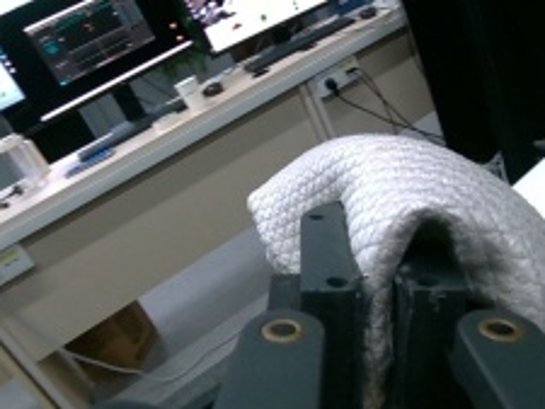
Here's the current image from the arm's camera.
Operator: Is the spot at (282, 15) in front of the spot at (211, 146), as seen from the camera?
[A] Yes [B] No
Robot: [B] No
Operator: Let me know the depth of the spot at (93, 257).
[A] 3.22 meters [B] 1.65 meters [C] 0.85 meters [D] 0.44 meters
Robot: [B] 1.65 meters
Operator: From this vantage point, how far off is the spot at (485, 119)?
[A] 1.67 meters [B] 1.12 meters [C] 0.51 meters [D] 0.75 meters
Robot: [A] 1.67 meters
